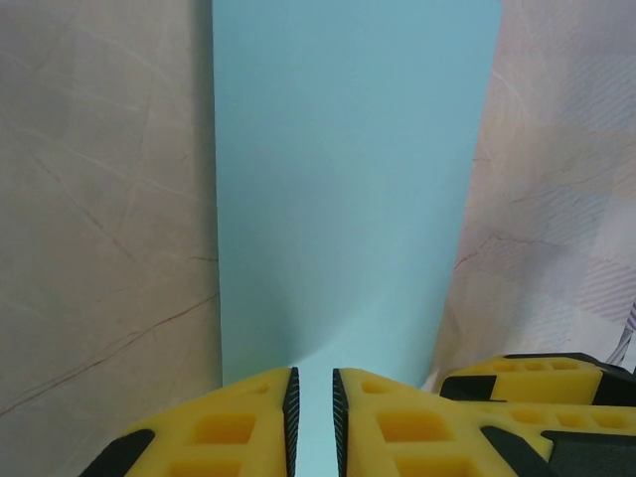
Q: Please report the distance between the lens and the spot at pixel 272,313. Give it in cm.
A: 9.9 centimeters
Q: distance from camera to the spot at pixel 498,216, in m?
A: 0.165 meters
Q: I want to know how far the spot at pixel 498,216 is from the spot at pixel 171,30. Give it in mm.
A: 145 millimeters
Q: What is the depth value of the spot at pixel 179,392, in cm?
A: 8.8 centimeters
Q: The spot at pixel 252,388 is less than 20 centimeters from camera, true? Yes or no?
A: yes
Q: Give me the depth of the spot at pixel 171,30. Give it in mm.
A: 65 millimeters
